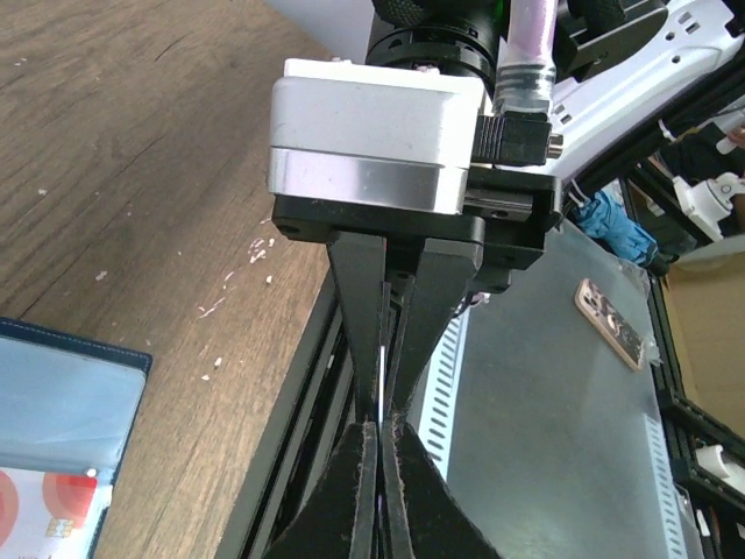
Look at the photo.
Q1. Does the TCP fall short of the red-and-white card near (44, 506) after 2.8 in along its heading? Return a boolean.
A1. true

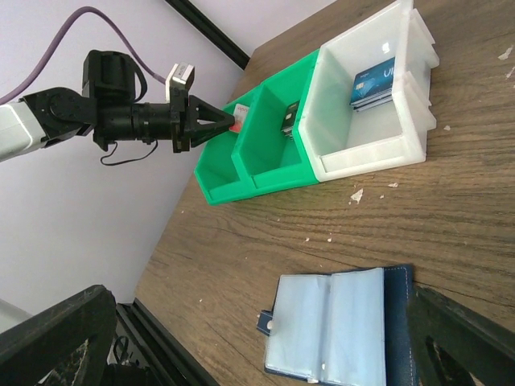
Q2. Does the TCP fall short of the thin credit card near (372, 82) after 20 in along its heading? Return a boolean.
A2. false

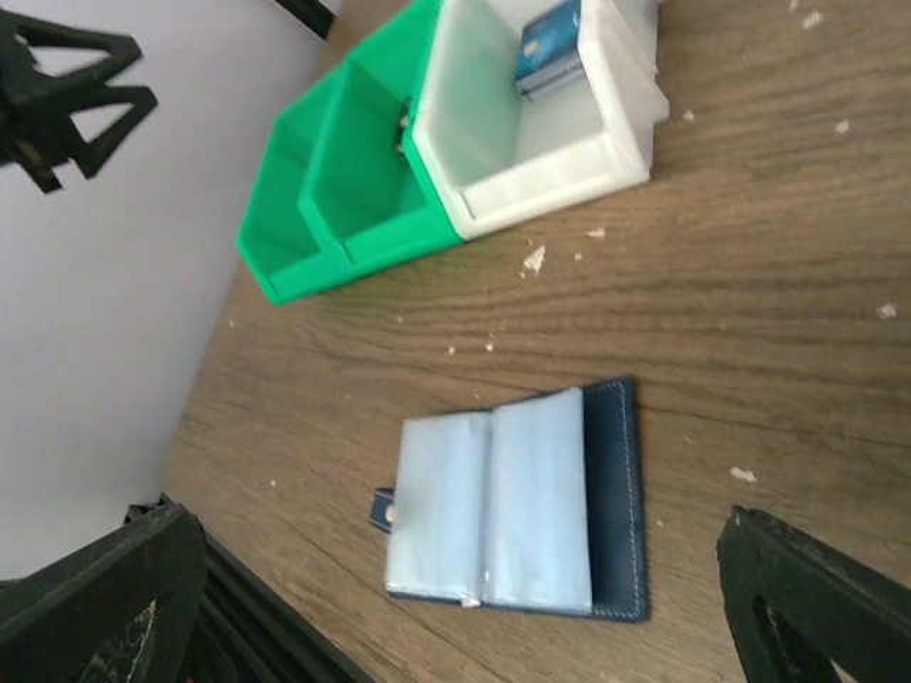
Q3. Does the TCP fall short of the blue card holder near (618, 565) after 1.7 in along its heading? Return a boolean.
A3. true

